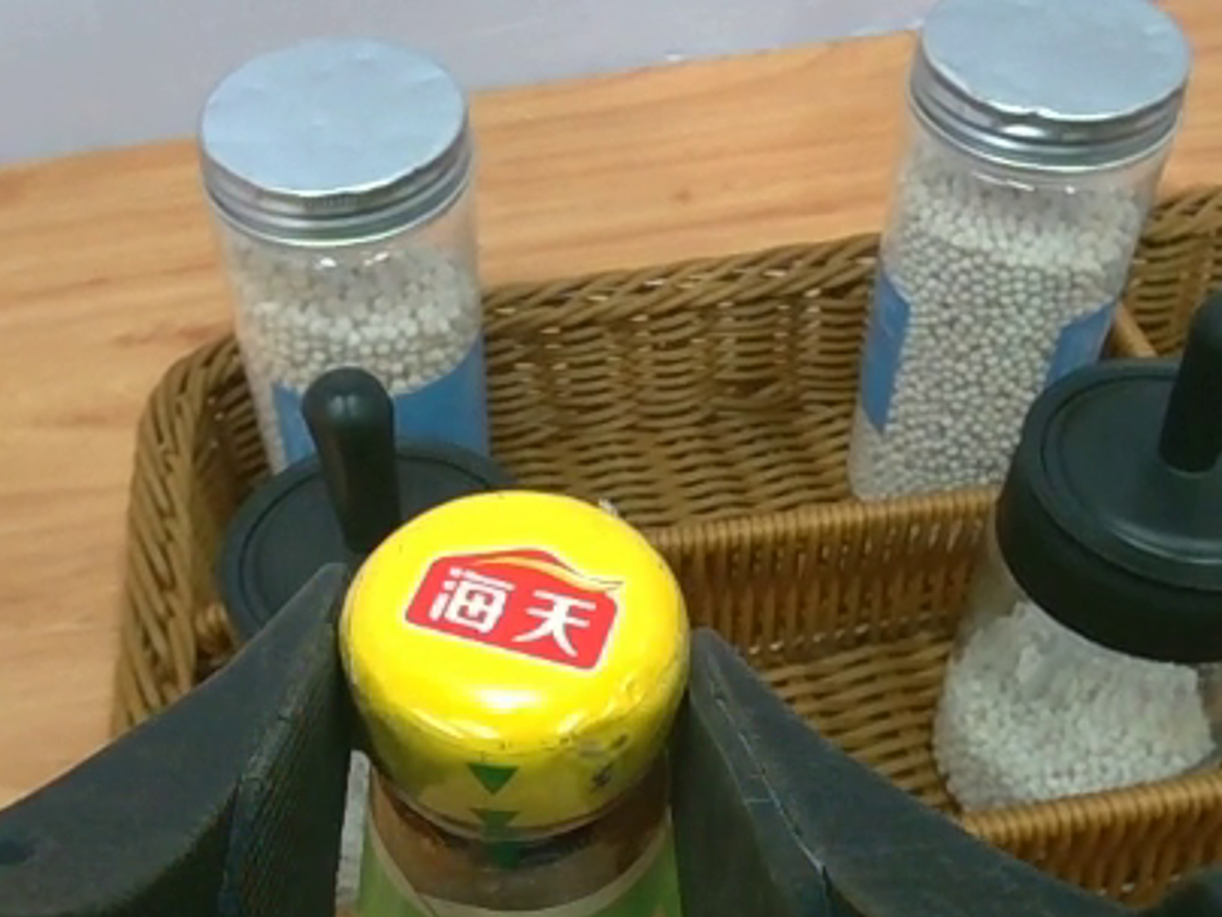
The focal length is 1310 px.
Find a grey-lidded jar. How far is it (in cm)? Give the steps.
Position in the image: (1051, 62)
Edges: (890, 223), (1126, 264)
Apparent span = √((1126 − 890)² + (264 − 223)²) = 240 px
Real span ≈ 5.4 cm
Distance = focal length × real span / apparent span = 1310 × 5.4 / 240 = 29.5 cm
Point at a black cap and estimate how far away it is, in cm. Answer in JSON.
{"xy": [1175, 488], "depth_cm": 24.6}
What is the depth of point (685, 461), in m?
0.410
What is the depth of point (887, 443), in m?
0.358
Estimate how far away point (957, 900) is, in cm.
7.5
